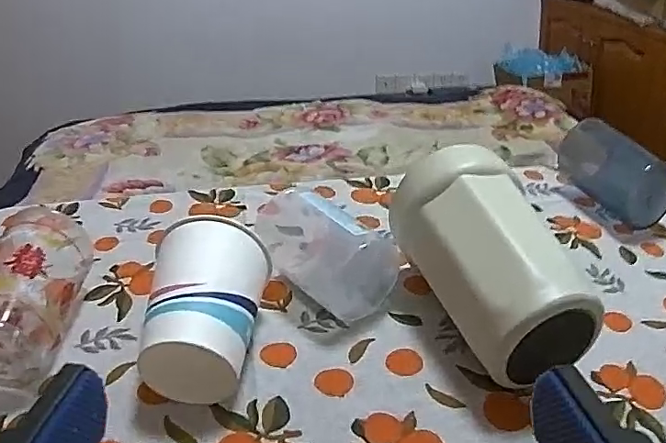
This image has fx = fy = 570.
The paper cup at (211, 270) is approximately 5 cm in width.
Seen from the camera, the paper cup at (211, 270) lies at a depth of 28 cm.
